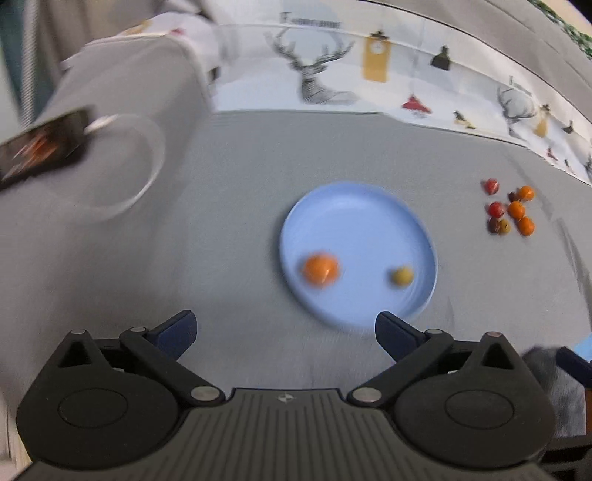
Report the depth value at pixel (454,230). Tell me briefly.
Approximately 37.5cm.

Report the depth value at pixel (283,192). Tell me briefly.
Approximately 37.5cm.

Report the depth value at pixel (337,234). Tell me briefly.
Approximately 34.3cm.

